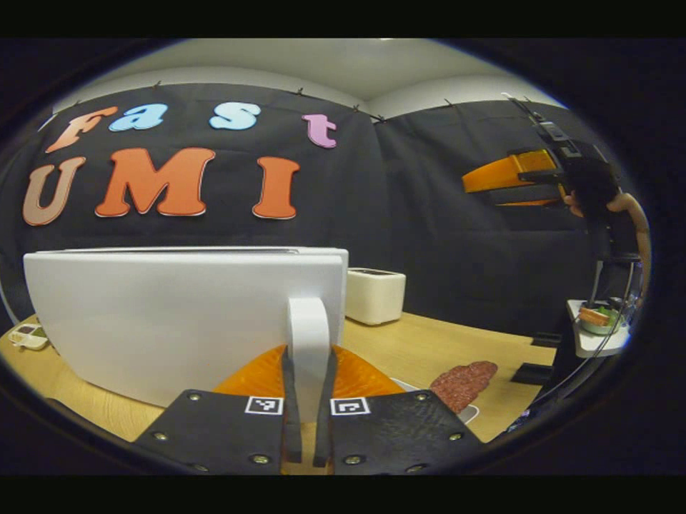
Ranking the point at [305, 210] and the point at [301, 285] by depth, the farther comes out as the point at [305, 210].
The range from the camera to the point at [215, 365] is 129 mm.
The white door at [165, 321] has a depth from the camera of 115 mm.
